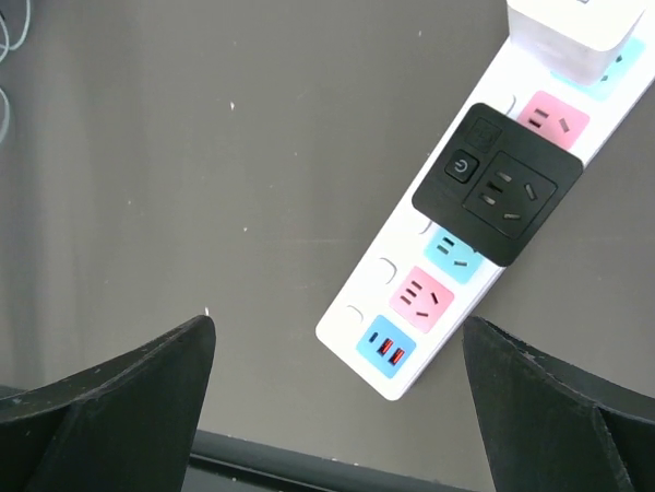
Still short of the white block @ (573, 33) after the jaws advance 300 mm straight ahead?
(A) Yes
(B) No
(B) No
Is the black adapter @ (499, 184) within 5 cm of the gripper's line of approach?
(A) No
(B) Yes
(A) No
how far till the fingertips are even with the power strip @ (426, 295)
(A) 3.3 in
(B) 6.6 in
(A) 3.3 in
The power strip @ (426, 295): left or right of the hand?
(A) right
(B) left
(A) right
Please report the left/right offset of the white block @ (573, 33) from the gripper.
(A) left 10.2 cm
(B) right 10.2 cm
(B) right 10.2 cm
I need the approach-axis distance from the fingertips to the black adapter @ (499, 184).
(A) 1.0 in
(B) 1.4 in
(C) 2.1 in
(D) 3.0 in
(D) 3.0 in
